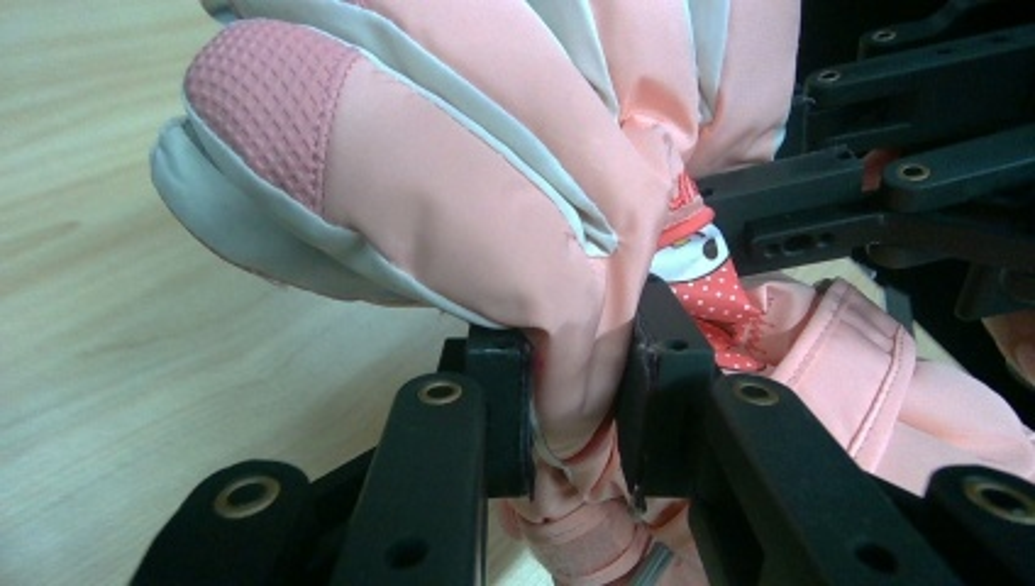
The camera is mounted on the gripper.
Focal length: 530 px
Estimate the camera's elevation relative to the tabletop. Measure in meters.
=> The camera is at 0.233 meters.
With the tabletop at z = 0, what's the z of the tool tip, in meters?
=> The tips are 0.139 meters up.
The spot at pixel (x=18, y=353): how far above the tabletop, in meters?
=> Its height is 0.000 meters.
